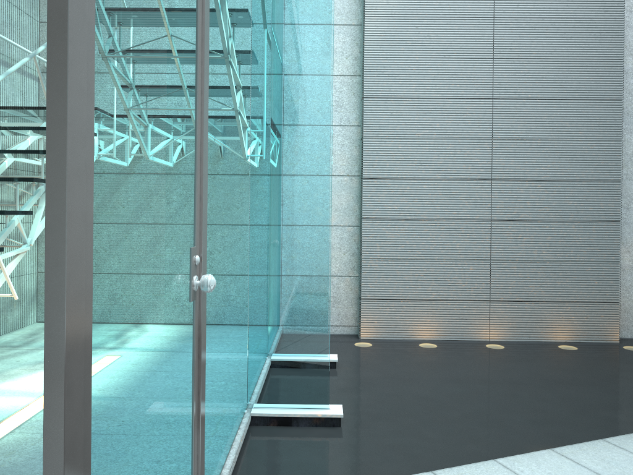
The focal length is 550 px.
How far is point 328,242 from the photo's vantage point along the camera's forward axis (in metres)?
2.52

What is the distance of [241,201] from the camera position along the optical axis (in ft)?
7.47

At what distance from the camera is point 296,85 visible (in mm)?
2514

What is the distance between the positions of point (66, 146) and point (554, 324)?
420cm

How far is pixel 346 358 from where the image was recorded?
3658 mm

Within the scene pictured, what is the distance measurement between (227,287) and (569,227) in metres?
3.18

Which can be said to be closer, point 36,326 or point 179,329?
point 179,329

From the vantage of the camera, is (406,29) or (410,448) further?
(406,29)

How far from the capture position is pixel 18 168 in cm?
414

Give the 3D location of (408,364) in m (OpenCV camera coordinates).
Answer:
(0.59, 0.94, 3.52)

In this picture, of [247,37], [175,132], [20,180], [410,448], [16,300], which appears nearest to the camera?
[175,132]

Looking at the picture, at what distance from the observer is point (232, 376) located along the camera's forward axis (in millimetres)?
2109

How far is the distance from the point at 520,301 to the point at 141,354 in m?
3.71

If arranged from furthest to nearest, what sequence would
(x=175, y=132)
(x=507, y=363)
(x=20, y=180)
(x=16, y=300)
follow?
1. (x=16, y=300)
2. (x=507, y=363)
3. (x=20, y=180)
4. (x=175, y=132)

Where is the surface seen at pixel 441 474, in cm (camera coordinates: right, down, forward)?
(43, 89, 190)

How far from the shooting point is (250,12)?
247 cm

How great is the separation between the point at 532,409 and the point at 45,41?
4.38 metres

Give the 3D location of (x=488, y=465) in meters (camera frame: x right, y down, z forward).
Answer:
(0.62, 0.89, 1.97)

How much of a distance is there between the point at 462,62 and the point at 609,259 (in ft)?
6.21

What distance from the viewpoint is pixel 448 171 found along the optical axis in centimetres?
422

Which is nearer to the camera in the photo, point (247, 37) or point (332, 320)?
point (247, 37)

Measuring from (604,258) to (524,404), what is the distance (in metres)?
1.92

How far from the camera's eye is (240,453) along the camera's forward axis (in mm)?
2189
